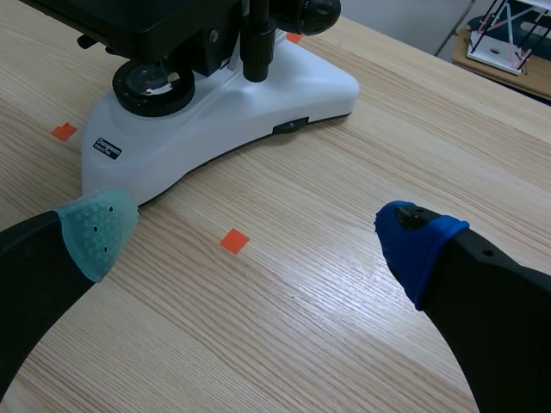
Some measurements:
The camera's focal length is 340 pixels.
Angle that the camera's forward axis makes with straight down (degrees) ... 30 degrees
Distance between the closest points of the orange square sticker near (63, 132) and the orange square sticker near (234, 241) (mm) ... 196 mm
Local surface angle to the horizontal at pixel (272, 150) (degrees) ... 0 degrees
